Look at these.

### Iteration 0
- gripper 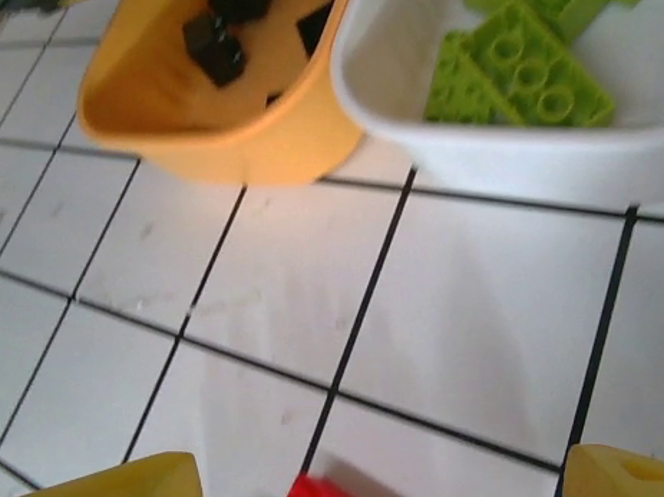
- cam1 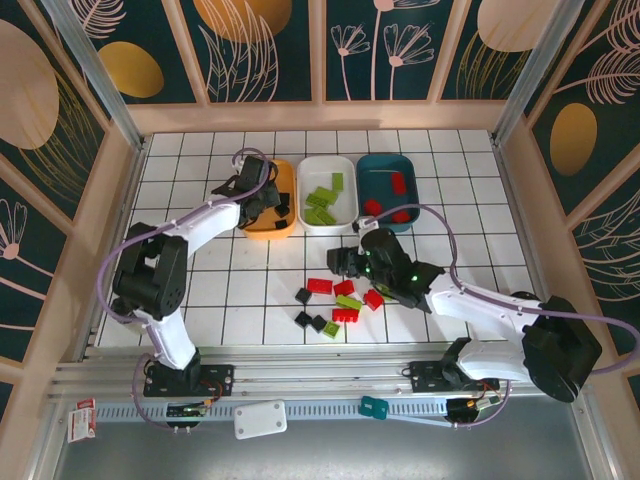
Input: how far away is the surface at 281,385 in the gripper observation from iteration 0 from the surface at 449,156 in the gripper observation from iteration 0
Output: about 12.8 centimeters

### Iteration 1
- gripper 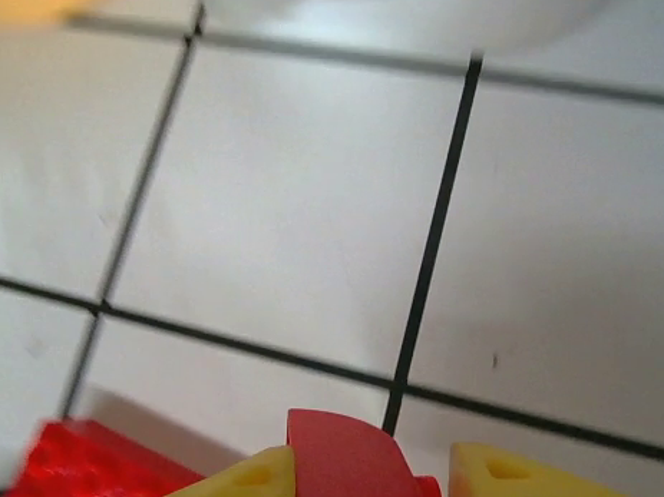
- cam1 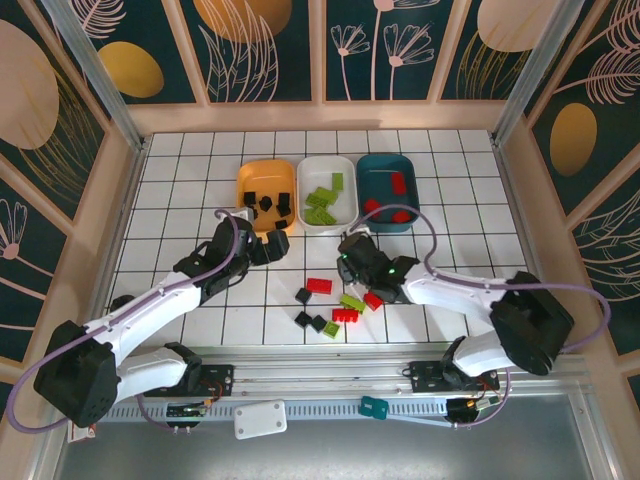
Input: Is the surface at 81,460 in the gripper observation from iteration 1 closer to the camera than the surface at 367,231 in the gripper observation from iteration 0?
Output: yes
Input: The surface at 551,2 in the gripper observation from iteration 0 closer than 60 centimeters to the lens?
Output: yes
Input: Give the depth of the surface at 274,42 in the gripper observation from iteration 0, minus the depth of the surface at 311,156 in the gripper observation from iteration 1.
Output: 17.5 centimeters
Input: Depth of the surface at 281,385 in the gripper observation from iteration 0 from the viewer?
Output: about 25.9 centimeters
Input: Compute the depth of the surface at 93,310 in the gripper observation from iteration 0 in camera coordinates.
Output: about 34.3 centimeters
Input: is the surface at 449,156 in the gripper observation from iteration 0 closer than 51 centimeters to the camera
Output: yes
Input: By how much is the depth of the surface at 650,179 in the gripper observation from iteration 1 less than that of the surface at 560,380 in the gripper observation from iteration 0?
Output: 4.4 centimeters
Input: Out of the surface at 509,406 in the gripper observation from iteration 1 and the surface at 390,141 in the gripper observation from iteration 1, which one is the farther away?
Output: the surface at 390,141 in the gripper observation from iteration 1
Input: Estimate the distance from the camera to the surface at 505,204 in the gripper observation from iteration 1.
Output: about 16.6 centimeters
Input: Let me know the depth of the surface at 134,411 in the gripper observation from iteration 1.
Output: about 17.5 centimeters
